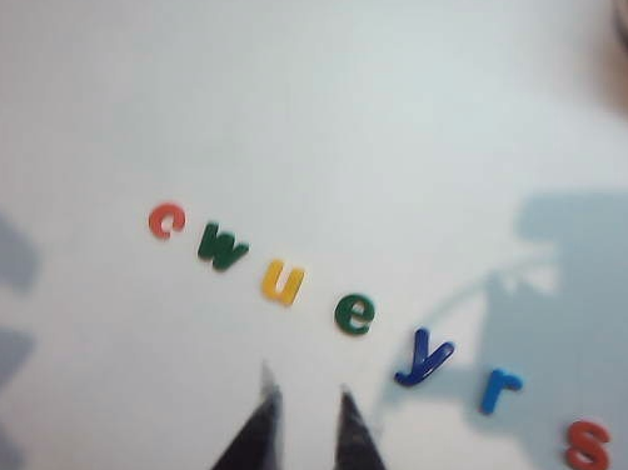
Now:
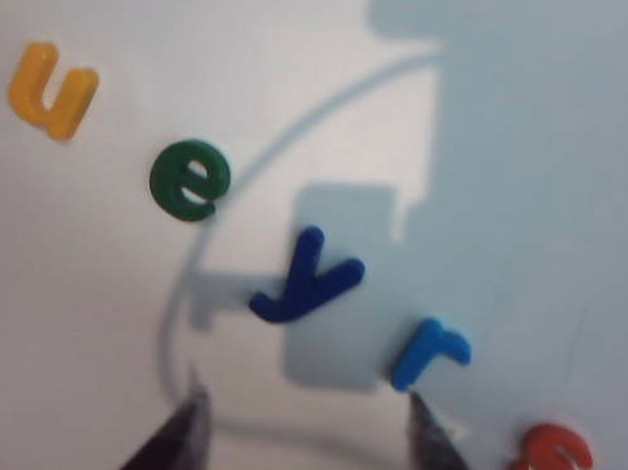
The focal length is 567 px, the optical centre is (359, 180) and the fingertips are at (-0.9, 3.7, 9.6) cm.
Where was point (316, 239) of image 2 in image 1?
[424, 334]
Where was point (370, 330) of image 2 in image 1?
[464, 383]
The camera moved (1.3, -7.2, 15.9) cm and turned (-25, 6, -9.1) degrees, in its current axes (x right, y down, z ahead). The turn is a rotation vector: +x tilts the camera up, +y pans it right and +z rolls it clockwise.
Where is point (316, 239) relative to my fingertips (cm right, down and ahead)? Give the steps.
Match in image 1: (424, 334)
Lens distortion: small
Corrected for the turn = (424, 334) rotated by (25, -6, 9.1) degrees = (358, 86)
Parallax in y = 86 - 239 = -153 px
Pixels from centre = 86 - 180 = -94 px
Depth = (focal length * move down - pixels from centre * move ahead) / parallax = (567 * (-7.2) - (-94) * 15.9) / (-153) = (-4082.4 - (-1494.6)) / (-153) = -2587.8 / (-153) = 16.9 cm
Right of the camera = (x - centre x) * depth / focal length = (316 - 359) * 16.9 / 567 = -1.3 cm
Down from the camera = (y - centre y) * depth / focal length = (239 - 180) * 16.9 / 567 = 1.8 cm
Offset = (right, down, depth) - fingertips = (-1.3, 1.8, 16.9) - (-0.9, 3.7, 9.6) = (-0.4, -1.9, 7.3) cm
If I closed now, would that point be between the fingertips? no
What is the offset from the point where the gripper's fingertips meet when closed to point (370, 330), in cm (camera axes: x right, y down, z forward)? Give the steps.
Match in image 1: (464, 383)
Lens distortion: small
Corrected for the turn = (464, 383) rotated by (25, -6, 9.1) degrees = (387, 136)
Parallax in y = 136 - 330 = -194 px
Pixels from centre = 136 - 180 = -44 px
Depth = (focal length * move down - pixels from centre * move ahead) / parallax = (567 * (-7.2) - (-44) * 15.9) / (-194) = (-4082.4 - (-699.6)) / (-194) = -3382.8 / (-194) = 17.4 cm
Right of the camera = (x - centre x) * depth / focal length = (370 - 359) * 17.4 / 567 = 0.3 cm
Down from the camera = (y - centre y) * depth / focal length = (330 - 180) * 17.4 / 567 = 4.6 cm
Offset = (right, down, depth) - fingertips = (0.3, 4.6, 17.4) - (-0.9, 3.7, 9.6) = (1.2, 0.9, 7.8) cm
If I closed now, would that point be between the fingertips? no
